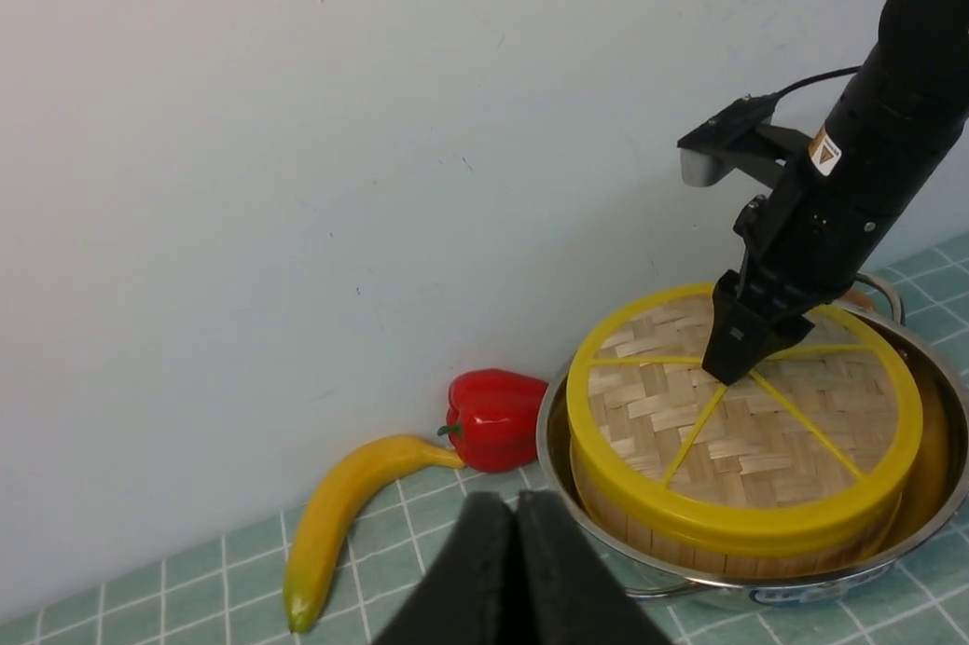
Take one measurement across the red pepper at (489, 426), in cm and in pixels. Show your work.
True size: about 7.7 cm
Edges: (483, 470), (498, 369)
Size in the image = sqrt((498 - 483)^2 + (470 - 369)^2) = 102 px
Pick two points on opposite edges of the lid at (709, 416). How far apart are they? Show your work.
True size: about 20.8 cm
Edges: (567, 392), (915, 453)
Size in the image = sqrt((915 - 567)^2 + (453 - 392)^2) = 353 px
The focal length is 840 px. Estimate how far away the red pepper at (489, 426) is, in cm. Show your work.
Depth = focal length * true size / size in the image = 840 * 7.7 / 102 = 63.4 cm
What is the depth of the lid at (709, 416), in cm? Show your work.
Depth = focal length * true size / size in the image = 840 * 20.8 / 353 = 49.5 cm
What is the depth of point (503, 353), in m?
0.67
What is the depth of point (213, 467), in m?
0.64
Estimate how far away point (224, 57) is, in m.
0.48
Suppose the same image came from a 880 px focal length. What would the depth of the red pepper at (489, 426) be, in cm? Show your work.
Depth = focal length * true size / size in the image = 880 * 7.7 / 102 = 66.4 cm
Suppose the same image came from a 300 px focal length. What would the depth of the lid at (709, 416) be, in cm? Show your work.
Depth = focal length * true size / size in the image = 300 * 20.8 / 353 = 17.7 cm
